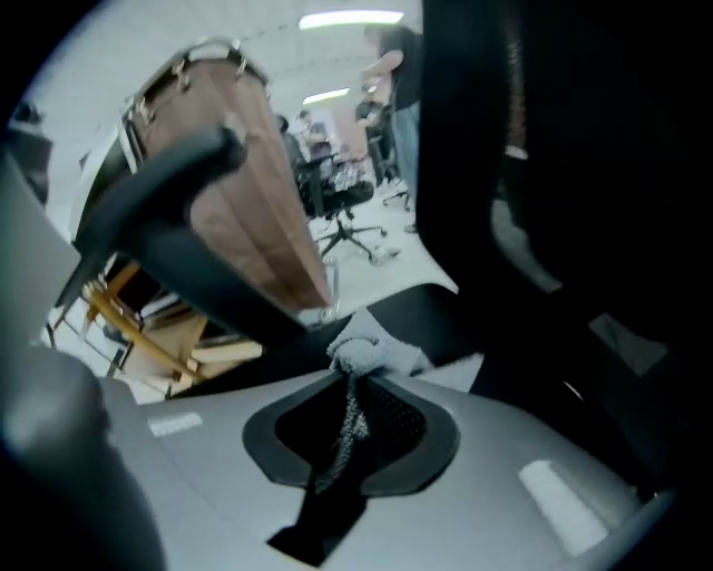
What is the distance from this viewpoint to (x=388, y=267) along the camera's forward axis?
1.150 metres

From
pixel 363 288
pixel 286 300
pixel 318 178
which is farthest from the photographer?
pixel 363 288

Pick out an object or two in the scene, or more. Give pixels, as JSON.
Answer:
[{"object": "cloth", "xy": [368, 355]}, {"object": "black chair seat", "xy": [435, 318]}]

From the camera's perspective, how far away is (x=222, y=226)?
39.0 cm

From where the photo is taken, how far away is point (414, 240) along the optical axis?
1339mm

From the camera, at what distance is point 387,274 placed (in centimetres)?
109.5

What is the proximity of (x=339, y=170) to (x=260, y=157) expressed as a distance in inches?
27.10

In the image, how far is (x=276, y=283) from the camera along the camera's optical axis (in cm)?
56.6

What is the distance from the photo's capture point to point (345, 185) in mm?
898

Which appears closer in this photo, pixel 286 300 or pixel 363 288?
pixel 286 300

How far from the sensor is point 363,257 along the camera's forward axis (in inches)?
50.30

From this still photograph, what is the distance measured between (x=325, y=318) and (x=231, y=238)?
441mm

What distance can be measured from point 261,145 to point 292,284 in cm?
44.6

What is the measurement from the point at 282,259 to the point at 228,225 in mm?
188

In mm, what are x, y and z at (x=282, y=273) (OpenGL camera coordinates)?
(-255, 42, -542)

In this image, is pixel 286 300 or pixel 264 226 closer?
pixel 264 226

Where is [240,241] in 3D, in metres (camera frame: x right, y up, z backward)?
(-0.351, 0.134, -0.436)

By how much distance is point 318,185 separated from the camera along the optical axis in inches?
33.08
